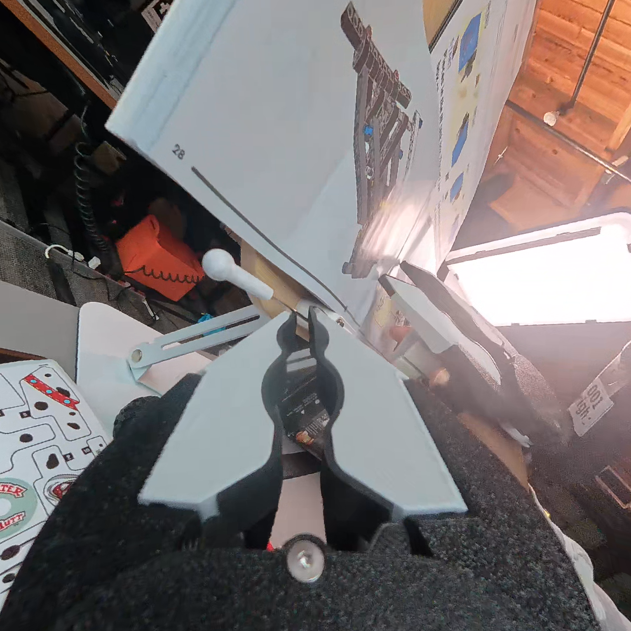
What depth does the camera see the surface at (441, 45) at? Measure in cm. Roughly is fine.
Roughly 18 centimetres.
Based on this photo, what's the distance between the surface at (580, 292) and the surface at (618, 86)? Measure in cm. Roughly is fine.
Roughly 332 centimetres.
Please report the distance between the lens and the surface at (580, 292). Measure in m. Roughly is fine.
Roughly 0.59 metres.
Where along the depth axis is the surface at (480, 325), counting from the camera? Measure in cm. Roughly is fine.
Roughly 27 centimetres.
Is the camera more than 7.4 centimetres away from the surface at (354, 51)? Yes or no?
Yes.
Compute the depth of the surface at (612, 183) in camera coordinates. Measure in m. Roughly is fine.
Roughly 3.18 metres.
